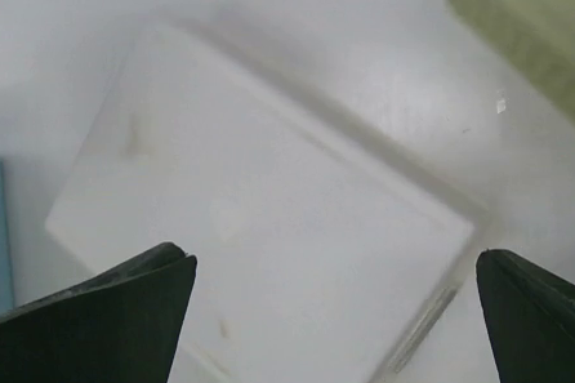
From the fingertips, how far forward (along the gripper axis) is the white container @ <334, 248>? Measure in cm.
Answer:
9.4 cm
